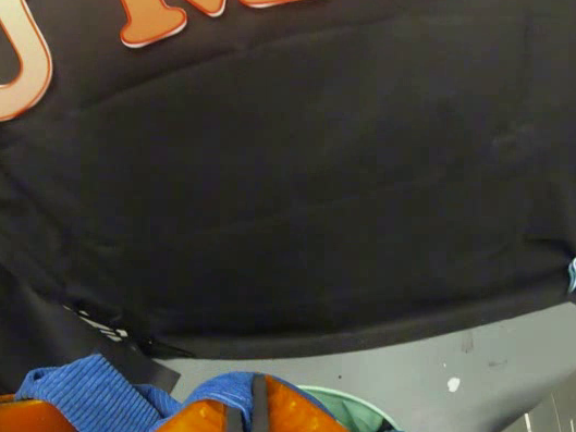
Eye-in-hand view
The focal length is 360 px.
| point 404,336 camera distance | 42.3 inches |
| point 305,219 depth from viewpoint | 30.0 inches |
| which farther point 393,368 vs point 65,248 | point 393,368 |
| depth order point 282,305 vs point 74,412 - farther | point 282,305 |
